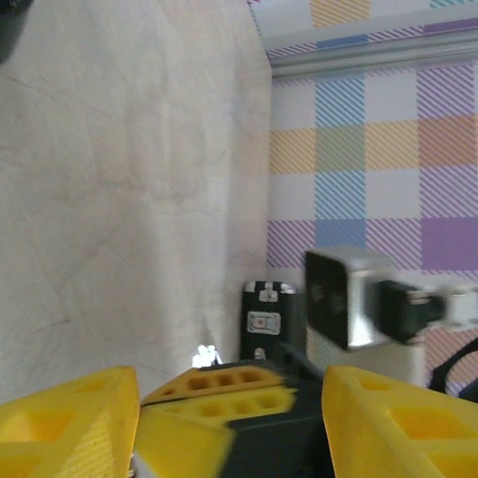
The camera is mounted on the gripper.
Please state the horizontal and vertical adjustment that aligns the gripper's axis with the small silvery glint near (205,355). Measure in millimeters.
The gripper should go 21 millimeters left and 200 millimeters down.
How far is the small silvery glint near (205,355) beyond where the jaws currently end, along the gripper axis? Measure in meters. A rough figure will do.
Something like 0.23 meters.
